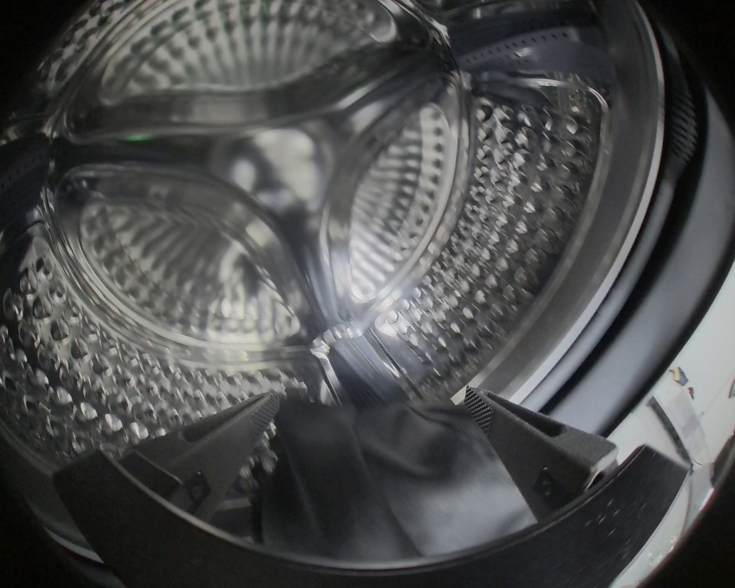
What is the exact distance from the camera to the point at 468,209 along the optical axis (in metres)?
0.258

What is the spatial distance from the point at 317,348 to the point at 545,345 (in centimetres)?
28.2

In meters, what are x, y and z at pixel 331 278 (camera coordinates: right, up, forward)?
(-0.043, 0.017, 0.235)

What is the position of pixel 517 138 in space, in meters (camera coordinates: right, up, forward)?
(0.171, 0.177, 0.156)

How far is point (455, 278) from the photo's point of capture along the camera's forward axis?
27.6 cm

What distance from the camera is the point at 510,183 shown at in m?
0.193

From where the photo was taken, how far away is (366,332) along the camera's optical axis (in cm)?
30.9

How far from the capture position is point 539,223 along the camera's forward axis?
17.7 centimetres

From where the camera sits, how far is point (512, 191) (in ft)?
0.638

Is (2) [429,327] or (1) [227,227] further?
(2) [429,327]

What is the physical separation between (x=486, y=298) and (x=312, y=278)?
220 mm

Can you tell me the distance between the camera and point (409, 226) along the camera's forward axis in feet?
1.079

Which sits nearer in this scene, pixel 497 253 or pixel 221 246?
pixel 221 246

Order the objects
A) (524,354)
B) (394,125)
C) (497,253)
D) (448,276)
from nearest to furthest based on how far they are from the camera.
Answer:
(524,354), (394,125), (497,253), (448,276)

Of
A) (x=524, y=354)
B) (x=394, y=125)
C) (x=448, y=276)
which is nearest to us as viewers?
(x=524, y=354)

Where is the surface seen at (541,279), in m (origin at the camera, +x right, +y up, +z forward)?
(0.200, 0.016, 0.182)

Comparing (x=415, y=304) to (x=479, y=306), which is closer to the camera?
(x=479, y=306)

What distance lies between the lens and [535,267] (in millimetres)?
189

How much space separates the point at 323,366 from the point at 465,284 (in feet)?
0.781

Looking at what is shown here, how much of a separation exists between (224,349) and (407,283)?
0.963ft

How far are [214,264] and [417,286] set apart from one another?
10.96 inches

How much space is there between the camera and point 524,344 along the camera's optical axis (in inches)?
5.41

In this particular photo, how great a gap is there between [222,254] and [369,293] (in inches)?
8.41
